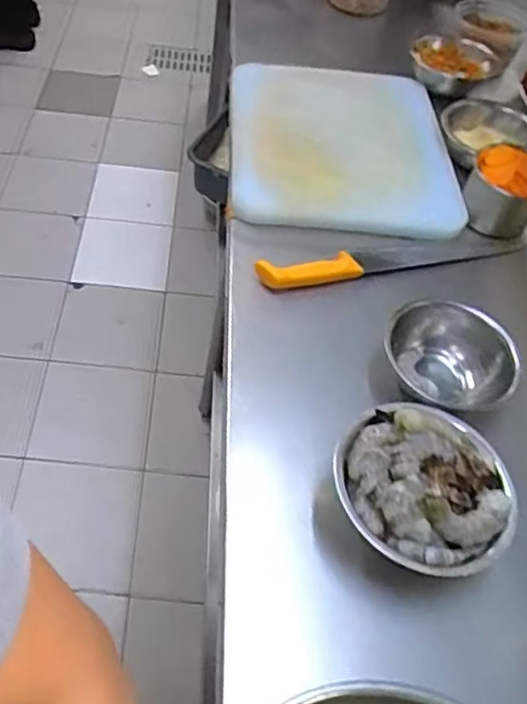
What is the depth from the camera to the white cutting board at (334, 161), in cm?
102.2
